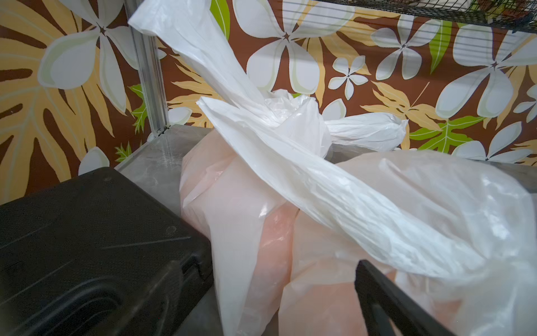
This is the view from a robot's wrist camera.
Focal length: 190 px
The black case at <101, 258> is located 0.13 metres from the end effector's fingertips.
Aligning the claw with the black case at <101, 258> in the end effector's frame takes 0.13 metres to the left and 0.03 metres down.
